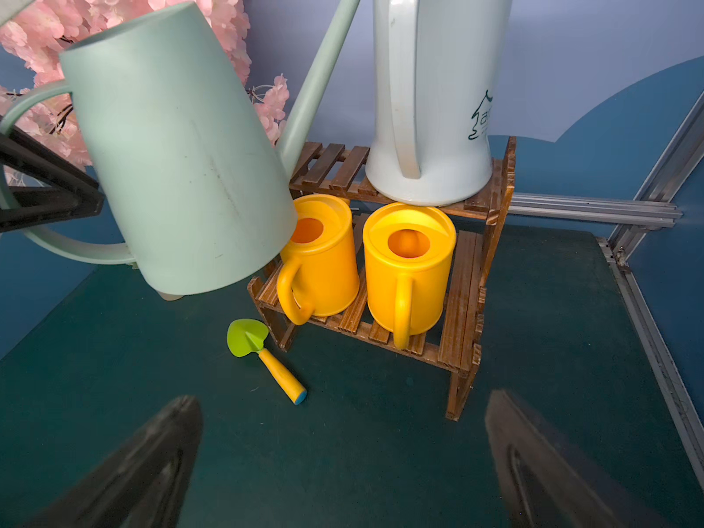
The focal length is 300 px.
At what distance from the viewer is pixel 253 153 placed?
0.21 metres

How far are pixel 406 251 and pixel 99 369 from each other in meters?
0.61

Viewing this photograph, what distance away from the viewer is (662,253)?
56.9 cm

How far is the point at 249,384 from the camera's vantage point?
0.50 meters

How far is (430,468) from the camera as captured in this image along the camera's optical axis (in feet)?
1.35

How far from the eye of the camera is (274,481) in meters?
0.41

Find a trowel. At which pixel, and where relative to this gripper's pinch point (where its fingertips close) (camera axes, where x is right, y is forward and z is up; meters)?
[264, 352], offset (-0.146, 0.410, -0.094)

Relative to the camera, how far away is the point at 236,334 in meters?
0.54

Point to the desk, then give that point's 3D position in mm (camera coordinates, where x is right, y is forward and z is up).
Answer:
(364,467), at (16, 417, -257)

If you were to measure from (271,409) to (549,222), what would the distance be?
665 mm

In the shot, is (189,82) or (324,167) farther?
(324,167)

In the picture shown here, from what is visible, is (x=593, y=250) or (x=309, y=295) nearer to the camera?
(x=309, y=295)

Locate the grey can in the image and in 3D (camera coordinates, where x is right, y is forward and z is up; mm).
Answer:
(443,113), at (80, 266, 125)

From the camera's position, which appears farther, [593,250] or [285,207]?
[593,250]

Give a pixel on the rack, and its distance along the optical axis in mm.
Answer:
[463,292], 400 mm

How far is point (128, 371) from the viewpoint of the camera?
529 millimetres

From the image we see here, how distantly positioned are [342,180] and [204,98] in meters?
0.22

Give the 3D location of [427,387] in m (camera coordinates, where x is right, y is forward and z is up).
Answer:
(0.115, 0.480, -0.179)

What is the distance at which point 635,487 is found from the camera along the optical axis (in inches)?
15.45

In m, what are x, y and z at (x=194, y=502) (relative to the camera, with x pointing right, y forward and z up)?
(-0.216, 0.400, -0.302)

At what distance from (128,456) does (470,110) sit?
30.9cm
